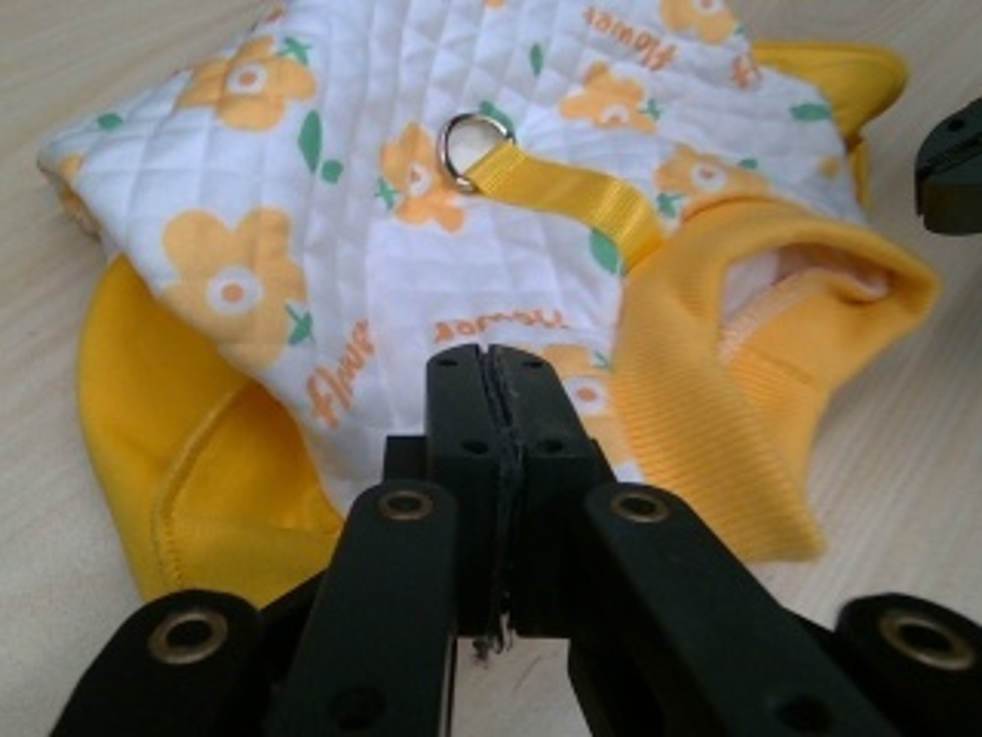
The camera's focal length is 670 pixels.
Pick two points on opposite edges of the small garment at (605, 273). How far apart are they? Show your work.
Physical size ≈ 18.2 cm
Edges: (90, 316), (901, 249)
Apparent size = √((901 - 90)² + (316 - 249)²) = 814 px
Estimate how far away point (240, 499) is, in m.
0.115
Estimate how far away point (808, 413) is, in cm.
14.9
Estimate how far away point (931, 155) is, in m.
0.152
